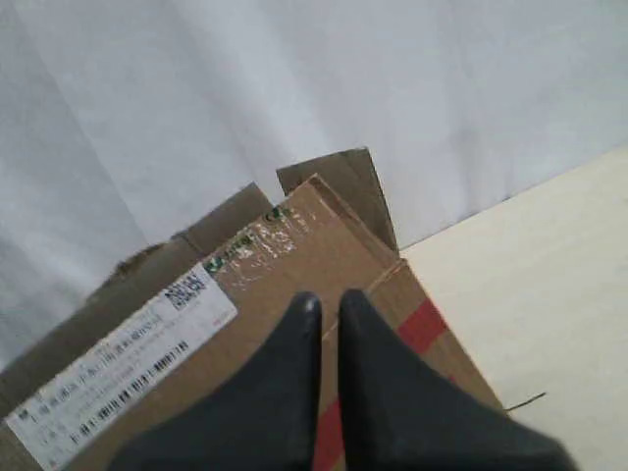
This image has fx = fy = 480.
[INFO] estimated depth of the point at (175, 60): 583 millimetres
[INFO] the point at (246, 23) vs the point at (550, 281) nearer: the point at (550, 281)
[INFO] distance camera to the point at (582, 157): 638 millimetres
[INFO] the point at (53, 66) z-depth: 587 millimetres
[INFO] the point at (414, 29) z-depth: 569 millimetres
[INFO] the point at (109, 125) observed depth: 619 millimetres
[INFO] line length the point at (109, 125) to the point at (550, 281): 539 millimetres
